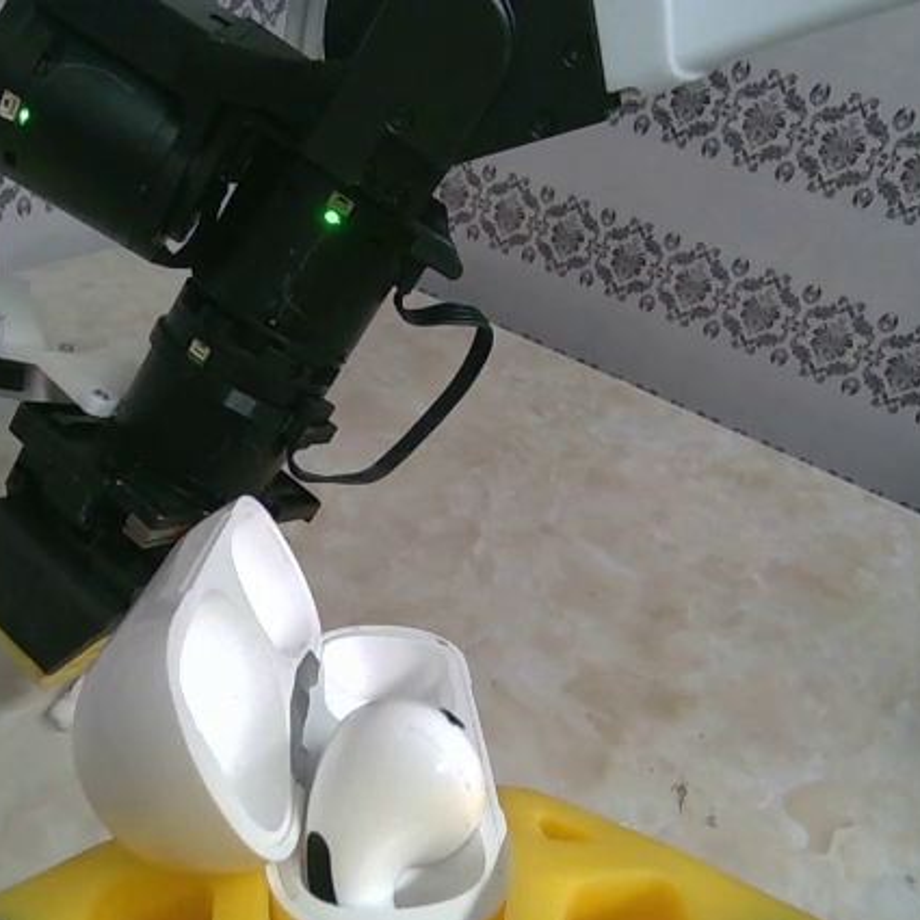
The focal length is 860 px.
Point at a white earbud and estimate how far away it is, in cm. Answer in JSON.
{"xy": [401, 795], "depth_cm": 7.0}
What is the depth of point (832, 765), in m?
0.403
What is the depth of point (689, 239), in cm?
70.4
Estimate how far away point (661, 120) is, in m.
0.679
